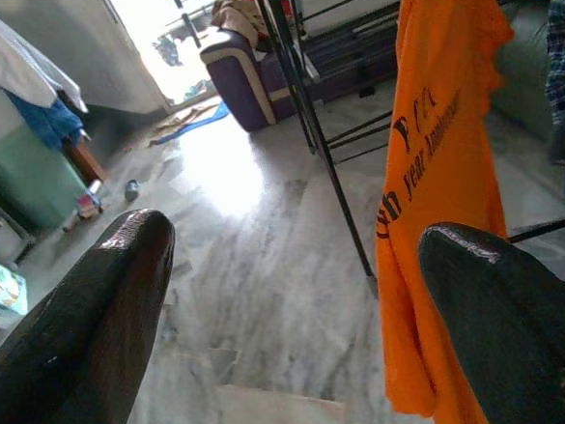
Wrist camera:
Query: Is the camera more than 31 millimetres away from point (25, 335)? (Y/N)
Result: Y
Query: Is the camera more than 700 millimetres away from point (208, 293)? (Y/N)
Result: Y
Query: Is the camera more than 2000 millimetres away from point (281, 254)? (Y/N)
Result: N
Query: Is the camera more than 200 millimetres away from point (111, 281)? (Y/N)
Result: N
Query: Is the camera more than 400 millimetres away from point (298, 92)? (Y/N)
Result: Y
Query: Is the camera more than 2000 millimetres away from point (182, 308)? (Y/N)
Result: N
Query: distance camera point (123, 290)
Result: Depth: 67 millimetres.
